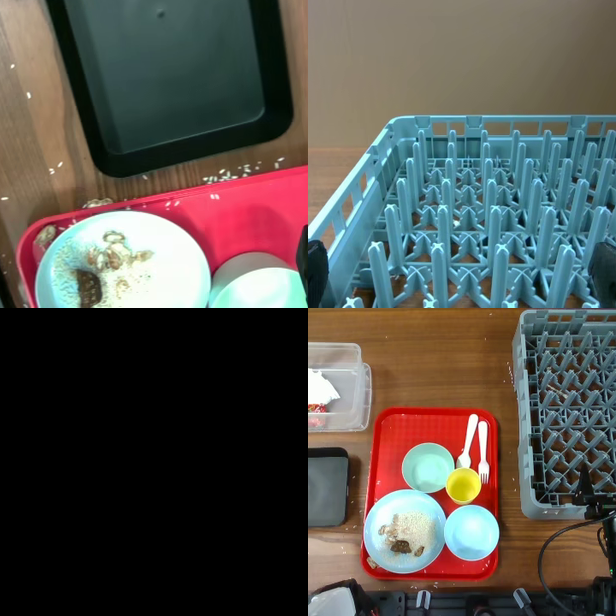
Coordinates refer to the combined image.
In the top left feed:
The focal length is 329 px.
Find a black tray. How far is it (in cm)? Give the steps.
Position in the image: (161, 46)
Edges: (65, 64), (278, 10)
Apparent span = √((278 − 65)² + (64 − 10)²) = 220 px
Real span ≈ 20.7 cm
Depth = focal length × real span / apparent span = 329 × 20.7 / 220 = 31.0 cm
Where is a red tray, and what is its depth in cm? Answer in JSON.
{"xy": [302, 196], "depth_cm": 35.8}
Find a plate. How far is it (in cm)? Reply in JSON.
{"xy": [120, 268], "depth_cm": 35.4}
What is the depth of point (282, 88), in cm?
32.5
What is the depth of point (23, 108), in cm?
32.3
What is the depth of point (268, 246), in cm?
37.0
